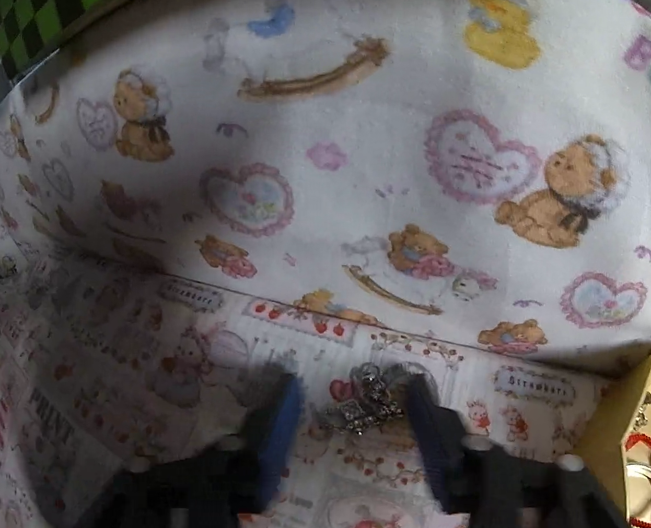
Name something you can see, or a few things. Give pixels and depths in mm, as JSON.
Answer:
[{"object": "teddy-bear blanket", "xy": [408, 157], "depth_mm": 76}]

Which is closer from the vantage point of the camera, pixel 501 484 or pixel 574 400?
pixel 501 484

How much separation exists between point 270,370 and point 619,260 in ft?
0.45

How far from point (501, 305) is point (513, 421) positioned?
0.166ft

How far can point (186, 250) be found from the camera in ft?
0.47

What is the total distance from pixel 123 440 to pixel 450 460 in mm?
132

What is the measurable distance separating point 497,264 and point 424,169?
0.04 meters

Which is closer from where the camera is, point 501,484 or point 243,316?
point 501,484

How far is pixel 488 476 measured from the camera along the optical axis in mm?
55

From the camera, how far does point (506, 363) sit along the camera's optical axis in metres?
0.12

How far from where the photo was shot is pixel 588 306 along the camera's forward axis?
85mm

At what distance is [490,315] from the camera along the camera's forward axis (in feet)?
0.36

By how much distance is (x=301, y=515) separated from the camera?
0.289 feet

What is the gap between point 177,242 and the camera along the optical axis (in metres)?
0.14

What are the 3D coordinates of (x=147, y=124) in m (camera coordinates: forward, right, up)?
(0.090, -0.061, 0.049)

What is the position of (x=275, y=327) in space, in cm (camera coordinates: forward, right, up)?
(14.2, -2.3, -2.8)

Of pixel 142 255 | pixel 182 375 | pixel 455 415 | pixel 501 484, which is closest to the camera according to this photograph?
pixel 501 484

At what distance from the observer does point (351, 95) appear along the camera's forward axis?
0.07 meters
